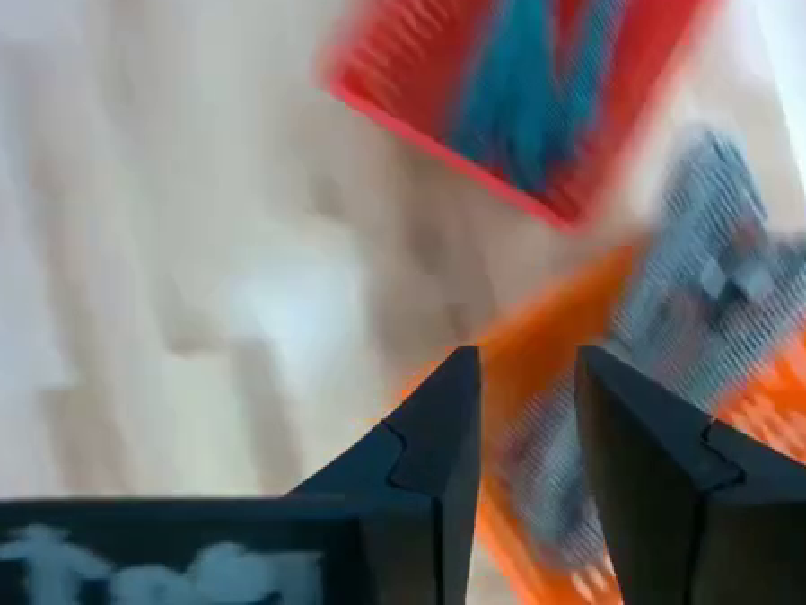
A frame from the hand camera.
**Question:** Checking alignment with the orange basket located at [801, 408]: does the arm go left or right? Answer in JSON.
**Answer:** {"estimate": "right"}

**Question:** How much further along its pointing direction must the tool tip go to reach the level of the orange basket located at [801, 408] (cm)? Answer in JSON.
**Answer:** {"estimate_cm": 10.4}

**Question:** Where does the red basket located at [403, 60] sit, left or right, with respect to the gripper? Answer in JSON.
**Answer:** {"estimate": "left"}

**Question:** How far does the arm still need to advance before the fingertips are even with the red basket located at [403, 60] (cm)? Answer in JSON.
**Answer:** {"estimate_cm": 15.8}

